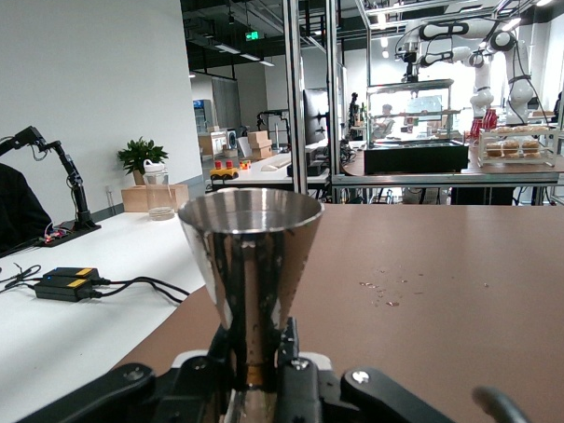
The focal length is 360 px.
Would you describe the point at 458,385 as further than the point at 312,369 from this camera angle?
Yes

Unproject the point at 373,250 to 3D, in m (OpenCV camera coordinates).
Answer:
(0.210, 0.089, 0.832)

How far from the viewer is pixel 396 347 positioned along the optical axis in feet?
1.591

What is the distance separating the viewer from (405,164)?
1778 mm

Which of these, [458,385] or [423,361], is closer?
[458,385]

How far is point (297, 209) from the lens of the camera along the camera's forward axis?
0.424 ft

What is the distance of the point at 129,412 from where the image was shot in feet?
0.342

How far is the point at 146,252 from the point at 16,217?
2.755ft

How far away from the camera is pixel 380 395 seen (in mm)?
101

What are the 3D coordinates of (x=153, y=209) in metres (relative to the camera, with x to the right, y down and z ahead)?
(-0.462, -0.008, 1.293)

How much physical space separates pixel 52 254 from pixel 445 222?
3.539ft

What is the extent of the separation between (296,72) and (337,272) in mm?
755

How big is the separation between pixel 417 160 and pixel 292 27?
0.938 meters

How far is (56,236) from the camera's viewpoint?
1102mm

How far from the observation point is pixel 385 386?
0.106m

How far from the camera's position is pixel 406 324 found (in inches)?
20.94

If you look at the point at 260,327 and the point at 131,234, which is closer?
the point at 260,327

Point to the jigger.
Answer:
(250, 257)
